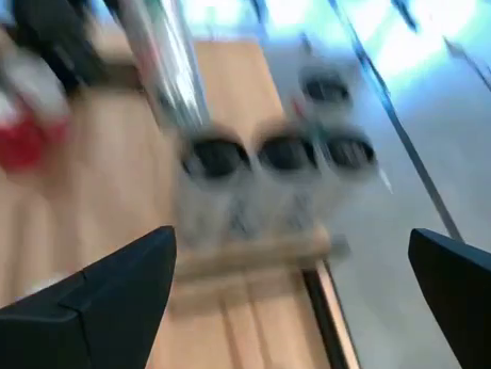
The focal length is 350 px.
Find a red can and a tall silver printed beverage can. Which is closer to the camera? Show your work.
Red can: pixel (4, 127), depth ≈ 43.2 cm
Tall silver printed beverage can: pixel (151, 15), depth ≈ 29.0 cm
Compare the depths: 29.0 < 43.2
Answer: tall silver printed beverage can
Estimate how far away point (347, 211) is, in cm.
171.5
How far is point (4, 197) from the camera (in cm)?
49.1
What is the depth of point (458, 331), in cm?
8.5
